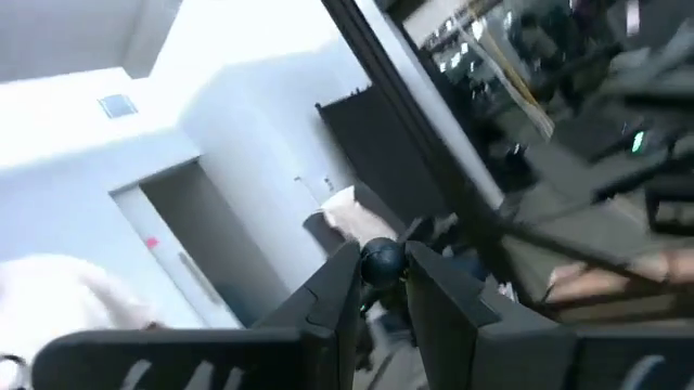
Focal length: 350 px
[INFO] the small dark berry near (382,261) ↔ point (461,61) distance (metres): 3.86
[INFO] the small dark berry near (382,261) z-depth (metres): 0.10
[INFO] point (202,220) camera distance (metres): 3.34
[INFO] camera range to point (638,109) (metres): 0.98
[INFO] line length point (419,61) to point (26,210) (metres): 3.42
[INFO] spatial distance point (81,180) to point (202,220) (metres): 1.00
